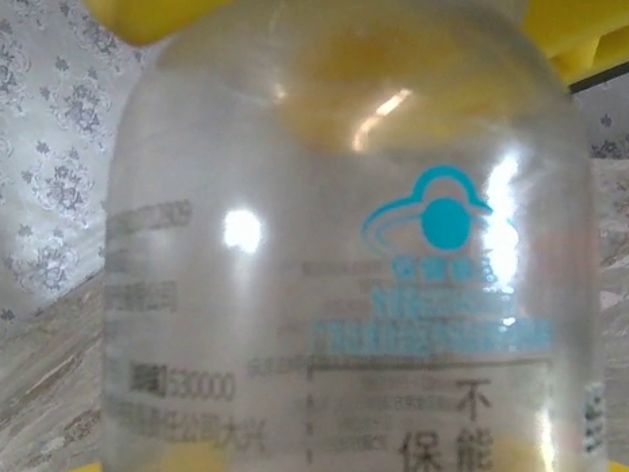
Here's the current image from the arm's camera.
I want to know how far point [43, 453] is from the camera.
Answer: 38.2 centimetres
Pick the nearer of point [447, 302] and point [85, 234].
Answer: Point [447, 302]
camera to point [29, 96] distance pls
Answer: 54.9 centimetres
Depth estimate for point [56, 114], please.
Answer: 56.9 centimetres
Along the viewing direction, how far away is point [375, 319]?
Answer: 5.0 centimetres
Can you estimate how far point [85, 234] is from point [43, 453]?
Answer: 28.0 centimetres
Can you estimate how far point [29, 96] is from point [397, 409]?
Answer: 59.8 centimetres
